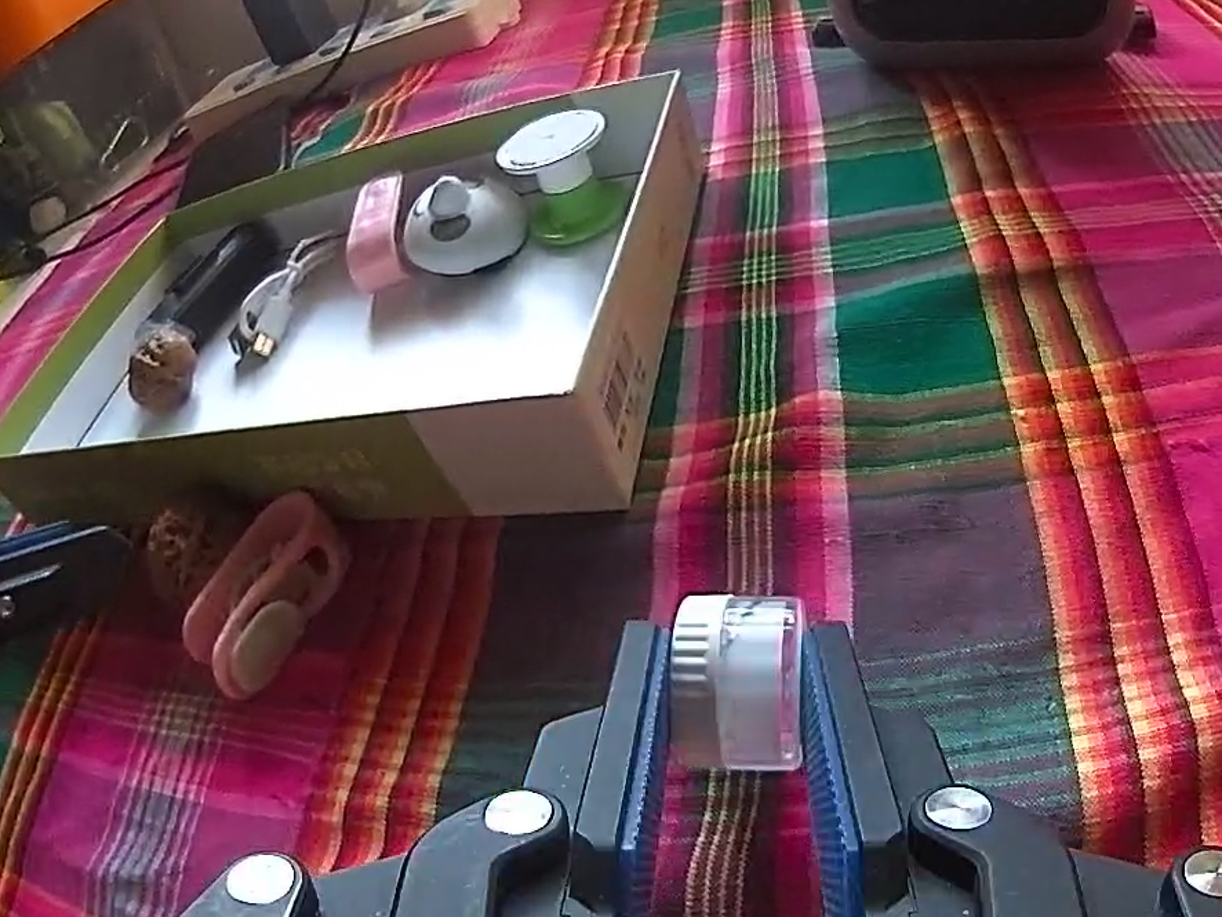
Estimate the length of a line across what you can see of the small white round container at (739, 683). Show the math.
Physical size: about 2.5 cm
Opposite edges: (735, 771), (738, 597)
Size in pixels = sqrt((738 - 735)^2 + (771 - 597)^2) = 174 px
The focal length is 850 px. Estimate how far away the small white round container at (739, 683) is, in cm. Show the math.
Depth = focal length * physical size / size in pixels = 850 * 2.5 / 174 = 12.2 cm
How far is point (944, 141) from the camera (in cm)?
25.8
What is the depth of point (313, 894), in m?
0.07
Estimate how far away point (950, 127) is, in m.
0.26
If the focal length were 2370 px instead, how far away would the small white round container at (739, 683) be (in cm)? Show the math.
Depth = focal length * physical size / size in pixels = 2370 * 2.5 / 174 = 34.1 cm
